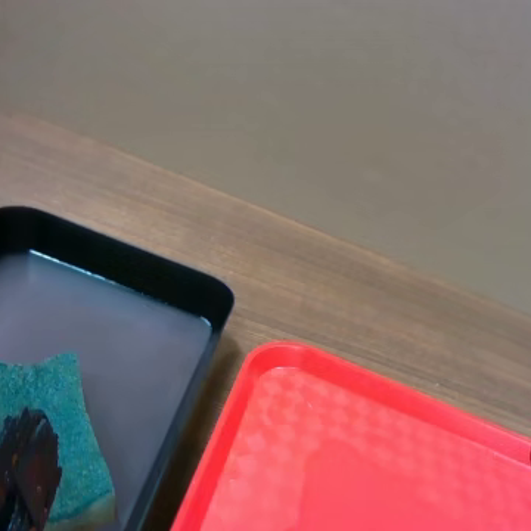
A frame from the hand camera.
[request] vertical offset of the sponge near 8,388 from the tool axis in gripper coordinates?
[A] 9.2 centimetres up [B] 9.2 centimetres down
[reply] [B]
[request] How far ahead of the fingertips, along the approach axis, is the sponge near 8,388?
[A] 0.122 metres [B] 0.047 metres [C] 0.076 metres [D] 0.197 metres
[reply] [A]
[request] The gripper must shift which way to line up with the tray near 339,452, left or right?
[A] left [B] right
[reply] [B]
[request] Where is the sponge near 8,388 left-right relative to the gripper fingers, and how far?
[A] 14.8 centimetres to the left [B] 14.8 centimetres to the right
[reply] [A]
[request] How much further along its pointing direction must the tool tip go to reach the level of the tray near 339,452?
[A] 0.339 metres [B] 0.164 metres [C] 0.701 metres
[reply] [B]
